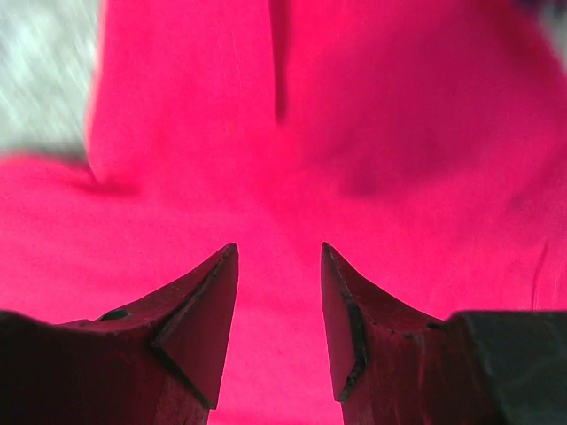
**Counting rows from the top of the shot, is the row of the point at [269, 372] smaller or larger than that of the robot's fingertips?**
larger

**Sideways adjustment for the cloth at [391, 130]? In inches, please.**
2.0in right

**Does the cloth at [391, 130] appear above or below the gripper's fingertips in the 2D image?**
above

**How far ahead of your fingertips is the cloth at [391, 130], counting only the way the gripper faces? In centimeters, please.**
4.6cm

